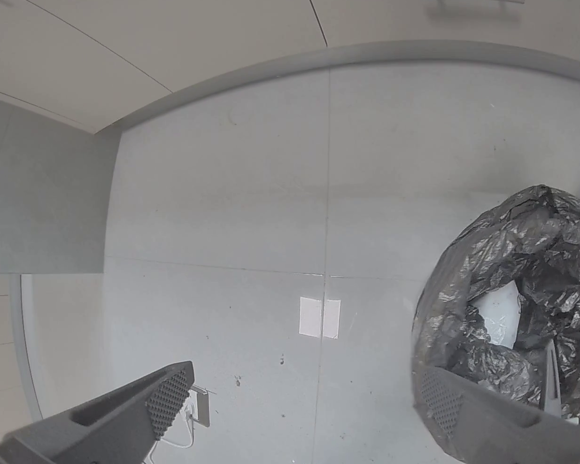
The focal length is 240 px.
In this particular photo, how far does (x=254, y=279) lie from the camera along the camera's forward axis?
0.503 m

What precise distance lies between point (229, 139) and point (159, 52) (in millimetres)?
251

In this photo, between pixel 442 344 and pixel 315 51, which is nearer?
pixel 442 344

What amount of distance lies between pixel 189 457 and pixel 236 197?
779mm

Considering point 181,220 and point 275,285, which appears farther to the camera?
point 181,220

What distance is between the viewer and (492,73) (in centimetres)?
35.8

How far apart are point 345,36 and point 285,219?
1.167ft

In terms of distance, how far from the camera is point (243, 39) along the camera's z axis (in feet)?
1.203

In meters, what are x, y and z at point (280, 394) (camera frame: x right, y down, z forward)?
(-0.024, 0.343, 0.451)

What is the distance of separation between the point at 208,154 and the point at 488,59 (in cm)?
68.3

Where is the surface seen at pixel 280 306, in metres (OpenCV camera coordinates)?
(-0.021, 0.149, 0.473)

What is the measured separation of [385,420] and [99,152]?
3.655 ft

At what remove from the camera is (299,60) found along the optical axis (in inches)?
18.87

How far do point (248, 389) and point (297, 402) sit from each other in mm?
119

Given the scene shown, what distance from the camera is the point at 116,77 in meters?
0.428

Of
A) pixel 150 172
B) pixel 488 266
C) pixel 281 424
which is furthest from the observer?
pixel 150 172

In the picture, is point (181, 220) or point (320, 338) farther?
point (181, 220)

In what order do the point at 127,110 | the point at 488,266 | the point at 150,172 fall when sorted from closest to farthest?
the point at 488,266, the point at 127,110, the point at 150,172

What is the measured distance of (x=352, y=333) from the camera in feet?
1.363

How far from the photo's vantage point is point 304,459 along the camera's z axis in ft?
1.345

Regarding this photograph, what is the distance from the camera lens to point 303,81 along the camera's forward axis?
0.513m

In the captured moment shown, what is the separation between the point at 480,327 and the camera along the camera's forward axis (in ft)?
0.695

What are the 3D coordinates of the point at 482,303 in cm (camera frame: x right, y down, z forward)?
(22.2, 7.9, 22.5)
